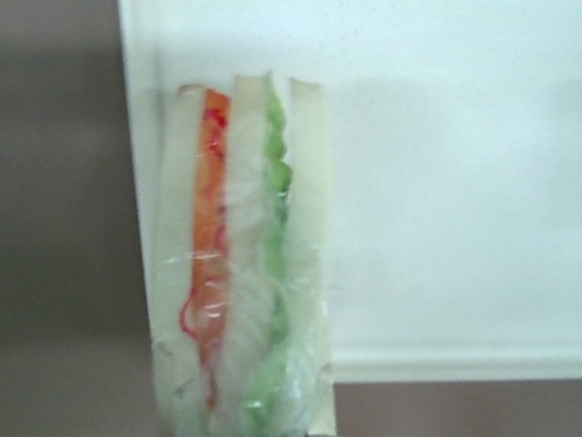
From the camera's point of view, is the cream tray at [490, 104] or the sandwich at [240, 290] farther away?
The cream tray.
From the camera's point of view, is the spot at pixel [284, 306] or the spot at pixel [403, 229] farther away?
The spot at pixel [403, 229].
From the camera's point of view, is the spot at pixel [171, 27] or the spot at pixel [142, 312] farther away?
The spot at pixel [142, 312].
